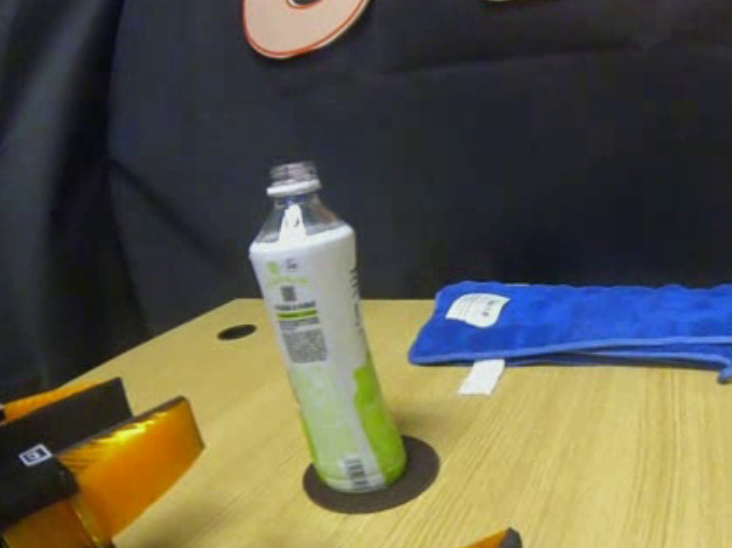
Input: Is pixel <306, 526> at a shallower depth than pixel <205, 145>? Reply YES or NO.
Output: YES.
Input: How much distance separates the camera from pixel <220, 224>?
Output: The image puts pixel <220, 224> at a depth of 0.923 m.
Input: Work out how far pixel <476, 468> is from the camera's viewpoint.
Output: The distance between the lens and pixel <476, 468> is 0.355 m.
